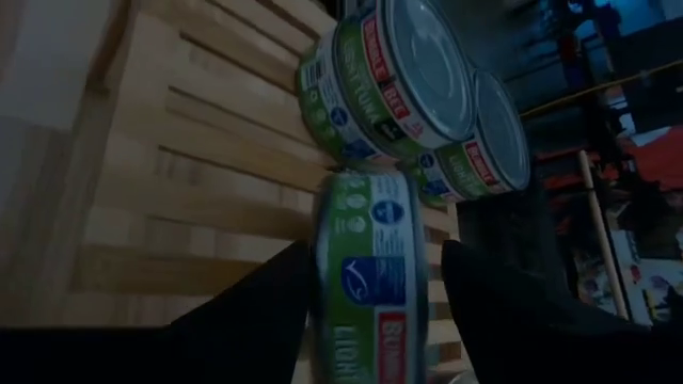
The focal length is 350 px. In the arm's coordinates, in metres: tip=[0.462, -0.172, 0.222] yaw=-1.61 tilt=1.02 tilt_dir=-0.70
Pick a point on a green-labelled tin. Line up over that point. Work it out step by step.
Green-labelled tin: pixel (368, 280)
Going straight down, the gripper lands at: (376, 252)
Gap right in the picture ~ -0.014 m
Gap up in the picture ~ -0.011 m
Picture right, in the arm's axes = (cos(yaw), sin(yaw)) = (cos(-1.61), sin(-1.61)) = (-0.039, -0.999)
Picture up, in the arm's axes = (-sin(yaw), cos(yaw)) = (0.999, -0.039)
Move = gap right * picture right + gap up * picture up = -0.014 * (-0.039, -0.999) + (-0.011) * (0.999, -0.039) = (-0.010, 0.014) m
Goal = tip + move = (0.462, -0.172) + (-0.010, 0.014) = (0.452, -0.158) m
Length of the move = sqrt((-0.010)**2 + 0.014**2) = 0.017 m
Lined up before the move (within 0.02 m)? 0.017 < 0.02, so yes
